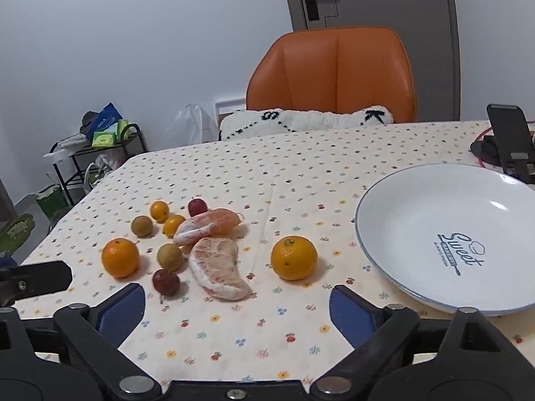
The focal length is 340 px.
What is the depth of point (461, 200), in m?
0.295
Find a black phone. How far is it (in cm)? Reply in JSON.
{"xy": [518, 155], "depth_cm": 31.8}
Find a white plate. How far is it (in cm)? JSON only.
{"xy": [457, 236], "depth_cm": 26.8}
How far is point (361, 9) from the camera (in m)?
1.380
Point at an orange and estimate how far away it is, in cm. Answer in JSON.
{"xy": [295, 256], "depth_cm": 27.1}
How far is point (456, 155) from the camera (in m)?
0.398
